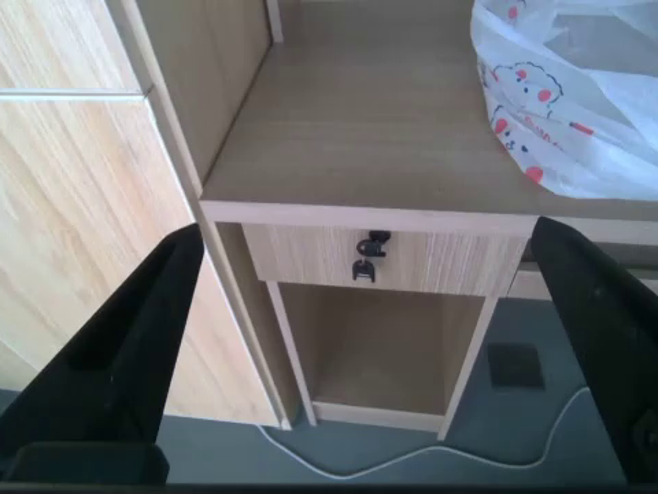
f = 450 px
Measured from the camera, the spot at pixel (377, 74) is 56.5 cm away.
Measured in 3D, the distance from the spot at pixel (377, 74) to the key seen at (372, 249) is 24.3 cm.
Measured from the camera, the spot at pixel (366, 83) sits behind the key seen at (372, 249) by 9.7 cm.
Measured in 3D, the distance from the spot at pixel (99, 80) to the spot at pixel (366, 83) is 31.2 cm.
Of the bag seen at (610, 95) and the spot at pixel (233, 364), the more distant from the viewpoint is the spot at pixel (233, 364).
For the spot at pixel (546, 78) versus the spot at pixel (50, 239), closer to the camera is the spot at pixel (546, 78).
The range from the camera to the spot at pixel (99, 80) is 35.3 cm.
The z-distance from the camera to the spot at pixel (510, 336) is 108.4 cm.
